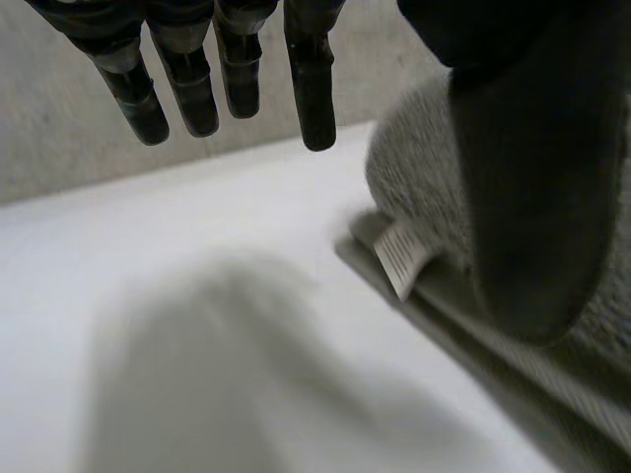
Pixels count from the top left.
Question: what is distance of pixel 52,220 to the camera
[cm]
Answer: The distance between the lens and pixel 52,220 is 42.0 centimeters.

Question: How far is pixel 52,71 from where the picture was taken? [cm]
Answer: Along the camera's viewing axis, pixel 52,71 is 50.2 centimeters out.

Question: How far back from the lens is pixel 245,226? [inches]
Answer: The estimated depth of pixel 245,226 from the camera is 13.8 inches.

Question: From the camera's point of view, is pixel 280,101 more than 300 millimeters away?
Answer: Yes

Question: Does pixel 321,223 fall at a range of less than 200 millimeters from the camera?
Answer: No

